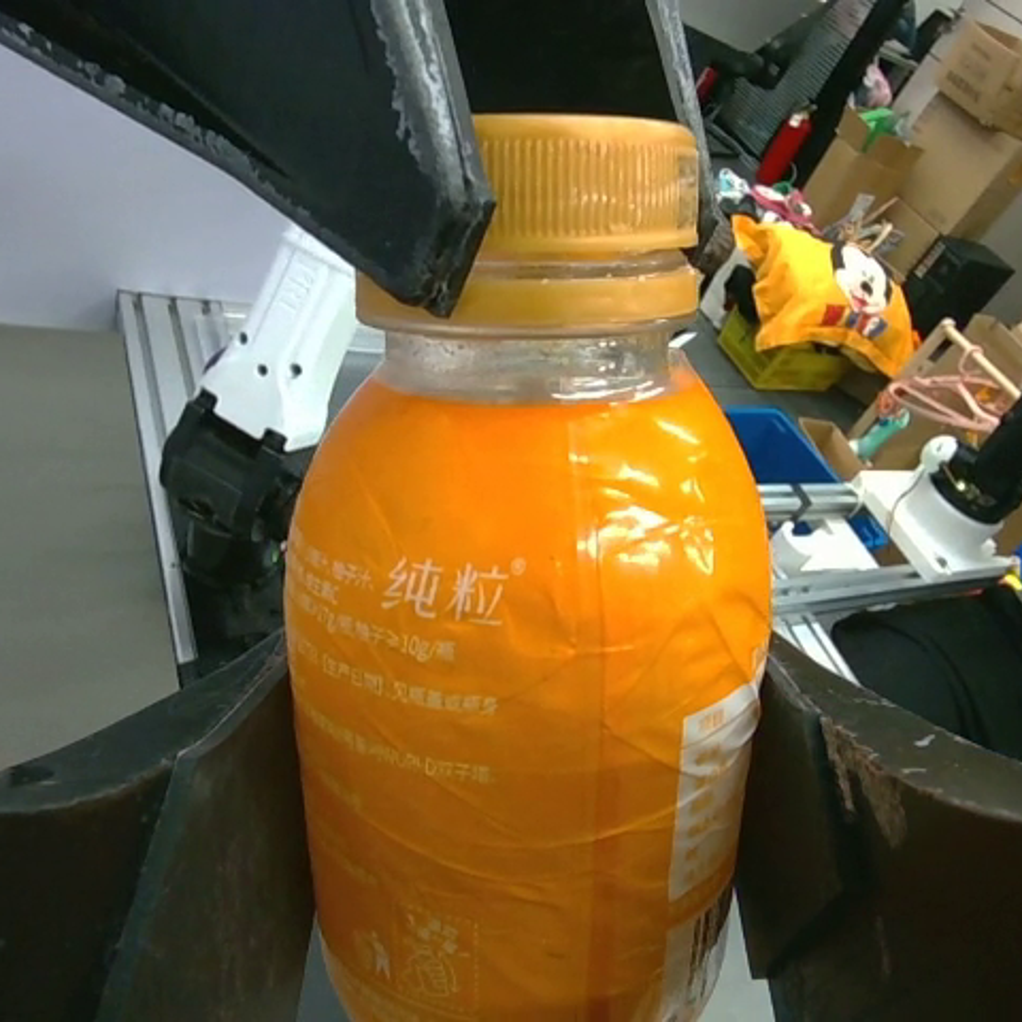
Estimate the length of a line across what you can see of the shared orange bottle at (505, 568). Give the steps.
Real size ~ 5.7 cm
Edge pixels: (288, 568), (769, 568)
Size in the image = 769 - 288 = 481 px
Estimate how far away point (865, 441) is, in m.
2.417
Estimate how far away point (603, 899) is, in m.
0.078
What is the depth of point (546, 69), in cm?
11.6
